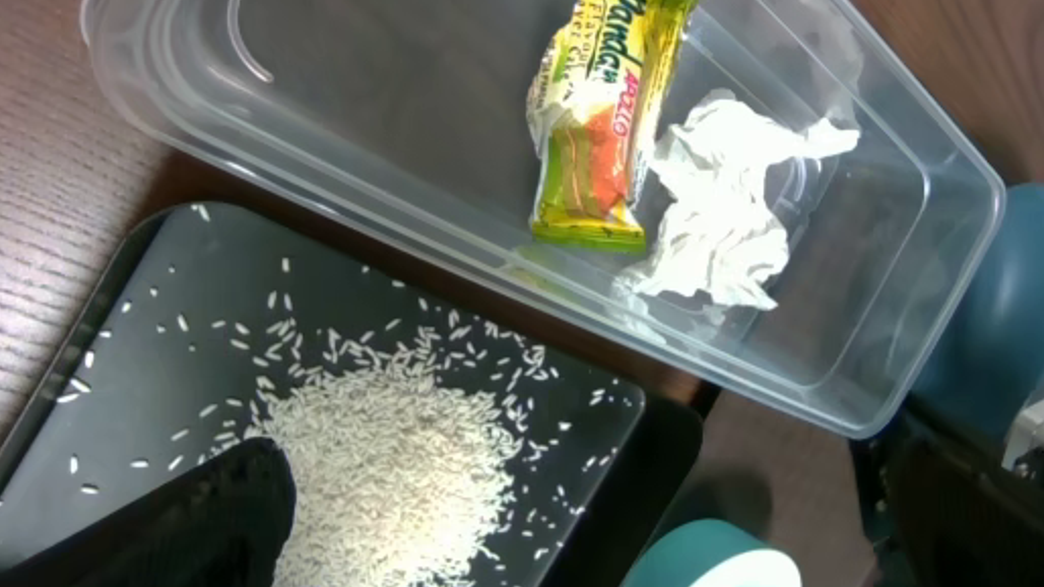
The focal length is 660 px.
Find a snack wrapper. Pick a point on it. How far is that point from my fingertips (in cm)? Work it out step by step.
Where the fingertips would meet: at (579, 470), depth ≈ 9.5 cm
Snack wrapper: at (606, 72), depth ≈ 24.8 cm
Ahead = object depth - fingertip depth = 24.8 - 9.5 = 15.3 cm
Right of the fingertips ≈ 0.8 cm
Down from the fingertips ≈ -9.6 cm
Total distance = sqrt(ahead^2 + right^2 + down^2) = sqrt(15.3^2 + 0.8^2 + (-9.6)^2) = 18.1 cm
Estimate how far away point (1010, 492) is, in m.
0.072
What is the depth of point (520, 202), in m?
0.293
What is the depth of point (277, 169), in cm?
23.3
